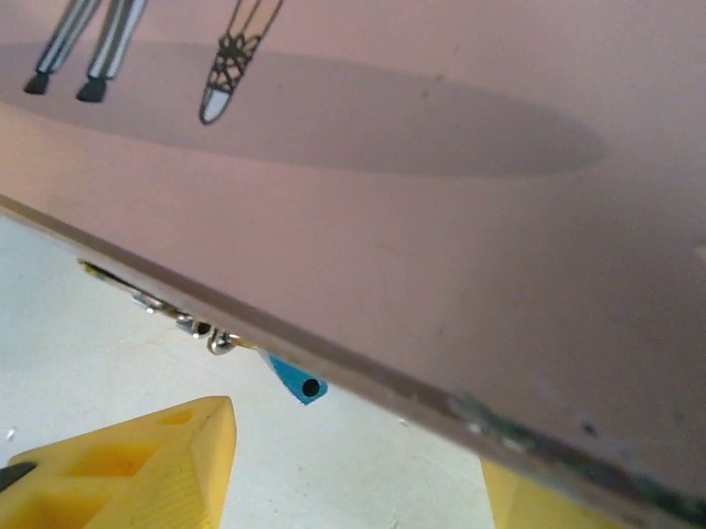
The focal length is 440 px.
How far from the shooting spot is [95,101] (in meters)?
0.060

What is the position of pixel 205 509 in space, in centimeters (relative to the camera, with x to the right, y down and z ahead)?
(-2.7, 4.5, 7.9)

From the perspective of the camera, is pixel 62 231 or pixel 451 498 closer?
pixel 62 231

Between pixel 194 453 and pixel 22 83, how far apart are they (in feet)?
0.225

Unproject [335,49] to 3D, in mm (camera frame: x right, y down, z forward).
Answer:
(-2, -22, 43)

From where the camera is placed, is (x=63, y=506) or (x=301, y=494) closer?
(x=63, y=506)

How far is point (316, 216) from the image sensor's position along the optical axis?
0.040 m

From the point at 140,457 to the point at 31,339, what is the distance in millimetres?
162

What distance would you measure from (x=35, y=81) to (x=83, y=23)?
0.012 metres

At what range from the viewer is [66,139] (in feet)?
0.199

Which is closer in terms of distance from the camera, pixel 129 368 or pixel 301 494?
pixel 301 494

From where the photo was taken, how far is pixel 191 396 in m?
0.147

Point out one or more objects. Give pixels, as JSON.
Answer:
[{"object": "padlock", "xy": [296, 380]}]

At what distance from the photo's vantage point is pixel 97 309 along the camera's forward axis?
0.178 m

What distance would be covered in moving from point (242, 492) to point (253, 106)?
122 mm

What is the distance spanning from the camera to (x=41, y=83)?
69 mm

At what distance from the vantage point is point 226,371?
143mm

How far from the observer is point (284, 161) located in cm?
4.3
